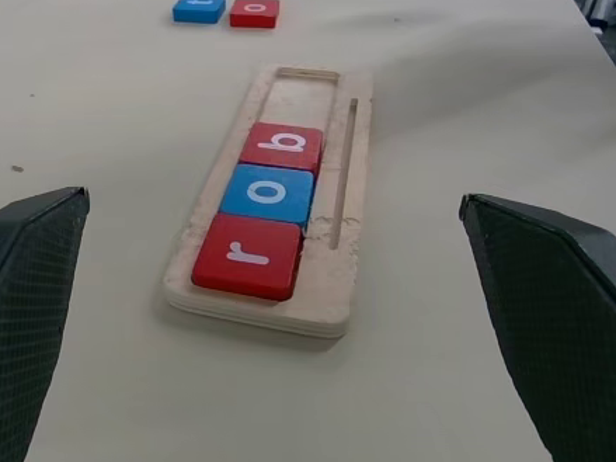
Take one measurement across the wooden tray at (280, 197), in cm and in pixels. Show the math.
True span ~ 6.4 cm
Edges: (203, 188), (362, 207)
Span in the image = sqrt((362 - 203)**2 + (207 - 188)**2) = 160 px
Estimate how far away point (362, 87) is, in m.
0.300
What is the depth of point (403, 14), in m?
0.393
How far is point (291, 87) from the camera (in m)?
0.301
